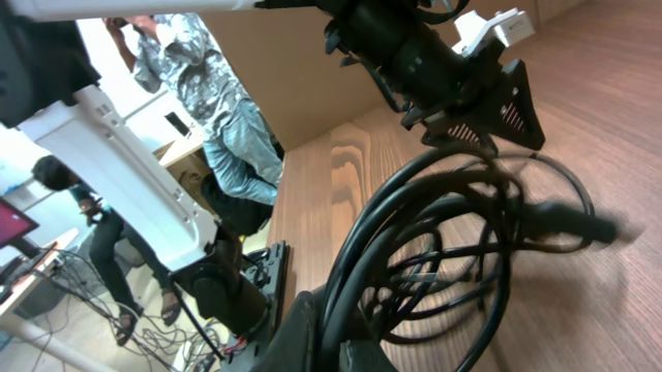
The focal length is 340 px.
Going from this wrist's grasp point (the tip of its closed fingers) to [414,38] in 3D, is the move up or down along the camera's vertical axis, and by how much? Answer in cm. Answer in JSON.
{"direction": "up", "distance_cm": 15.2}

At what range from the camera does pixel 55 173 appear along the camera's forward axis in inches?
83.73

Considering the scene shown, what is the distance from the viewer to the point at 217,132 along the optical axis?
5.453 ft

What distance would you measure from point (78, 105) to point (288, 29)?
564 mm

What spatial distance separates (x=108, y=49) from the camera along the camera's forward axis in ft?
7.156

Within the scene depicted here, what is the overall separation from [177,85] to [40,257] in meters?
0.926

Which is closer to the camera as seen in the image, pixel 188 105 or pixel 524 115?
pixel 524 115

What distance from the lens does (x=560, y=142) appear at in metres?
0.452

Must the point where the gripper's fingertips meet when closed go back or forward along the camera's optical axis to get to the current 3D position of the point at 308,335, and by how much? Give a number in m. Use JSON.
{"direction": "back", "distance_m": 0.027}

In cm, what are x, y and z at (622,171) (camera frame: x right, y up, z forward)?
(33.0, 1.6, 37.2)

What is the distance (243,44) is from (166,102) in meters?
1.849

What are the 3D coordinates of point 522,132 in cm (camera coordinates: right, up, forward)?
(16.7, 4.5, 28.5)

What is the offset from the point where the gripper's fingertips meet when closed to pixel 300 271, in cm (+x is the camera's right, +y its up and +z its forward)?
(-4.2, -9.9, 42.8)

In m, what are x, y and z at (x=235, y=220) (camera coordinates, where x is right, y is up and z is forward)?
(-0.598, -0.230, 2.179)

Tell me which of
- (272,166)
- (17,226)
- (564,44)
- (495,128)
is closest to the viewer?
(495,128)

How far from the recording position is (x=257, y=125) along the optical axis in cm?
167.1

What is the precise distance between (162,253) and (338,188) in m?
0.364

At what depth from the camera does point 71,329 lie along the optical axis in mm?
2696

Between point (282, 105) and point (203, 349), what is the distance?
1.511 m

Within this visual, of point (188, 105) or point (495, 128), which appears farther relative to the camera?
point (188, 105)

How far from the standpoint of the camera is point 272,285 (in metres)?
0.488

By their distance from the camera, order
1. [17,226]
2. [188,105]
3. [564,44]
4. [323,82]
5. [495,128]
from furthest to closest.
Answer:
1. [188,105]
2. [17,226]
3. [323,82]
4. [564,44]
5. [495,128]

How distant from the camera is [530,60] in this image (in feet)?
2.113

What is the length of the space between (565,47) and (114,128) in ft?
2.429

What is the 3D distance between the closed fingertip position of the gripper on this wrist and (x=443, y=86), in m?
0.232

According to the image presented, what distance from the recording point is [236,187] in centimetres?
186.2

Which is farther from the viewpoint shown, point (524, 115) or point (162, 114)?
point (162, 114)
